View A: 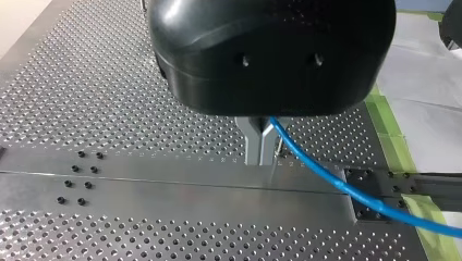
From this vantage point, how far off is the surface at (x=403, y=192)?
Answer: 55.3 cm
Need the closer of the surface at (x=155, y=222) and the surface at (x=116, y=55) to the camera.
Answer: The surface at (x=155, y=222)
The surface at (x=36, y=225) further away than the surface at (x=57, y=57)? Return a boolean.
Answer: False
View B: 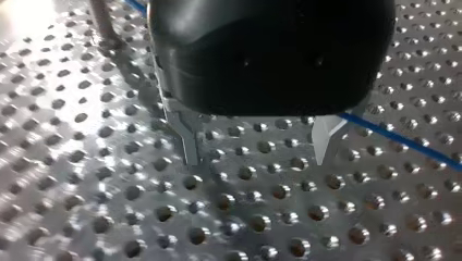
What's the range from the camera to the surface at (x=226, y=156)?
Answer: 17.7 cm
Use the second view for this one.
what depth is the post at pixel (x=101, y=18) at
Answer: 21.8 cm
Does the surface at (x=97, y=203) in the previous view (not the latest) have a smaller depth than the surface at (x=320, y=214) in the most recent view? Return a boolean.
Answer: False
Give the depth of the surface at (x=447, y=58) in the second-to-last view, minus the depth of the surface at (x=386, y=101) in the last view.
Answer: 69.3 cm
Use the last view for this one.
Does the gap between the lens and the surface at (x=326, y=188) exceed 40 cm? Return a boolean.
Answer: False
